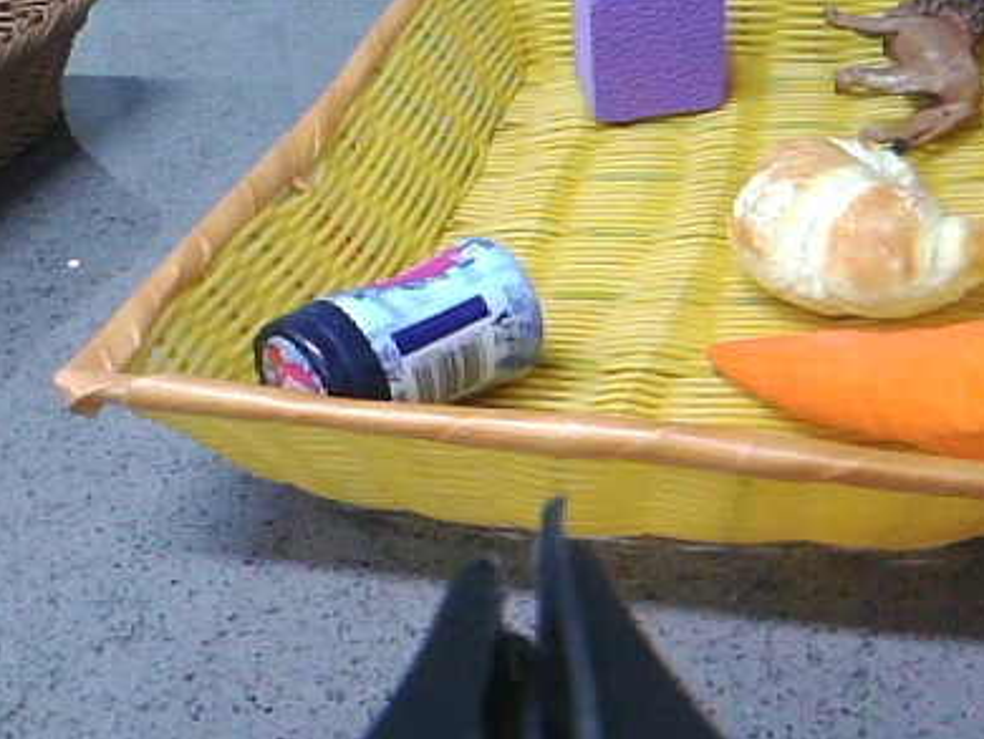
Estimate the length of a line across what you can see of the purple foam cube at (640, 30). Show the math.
True size ≈ 6.5 cm
Edges: (577, 34), (725, 26)
Size in pixels = √((725 − 577)² + (34 − 26)²) = 148 px
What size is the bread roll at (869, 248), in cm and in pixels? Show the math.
True size ≈ 7.5 cm
Edges: (761, 170), (947, 304)
Size in pixels = √((947 − 761)² + (304 − 170)²) = 229 px
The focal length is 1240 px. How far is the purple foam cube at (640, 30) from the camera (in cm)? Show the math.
Depth = focal length × true size / size in pixels = 1240 × 6.5 / 148 = 54.5 cm
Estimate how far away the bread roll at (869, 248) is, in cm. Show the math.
Depth = focal length × true size / size in pixels = 1240 × 7.5 / 229 = 40.6 cm
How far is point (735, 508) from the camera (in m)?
0.32
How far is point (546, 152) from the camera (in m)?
0.55
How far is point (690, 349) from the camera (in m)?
0.42
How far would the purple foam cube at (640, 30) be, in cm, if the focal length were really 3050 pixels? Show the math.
Depth = focal length × true size / size in pixels = 3050 × 6.5 / 148 = 134.0 cm
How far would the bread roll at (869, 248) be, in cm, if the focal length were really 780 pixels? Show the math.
Depth = focal length × true size / size in pixels = 780 × 7.5 / 229 = 25.5 cm
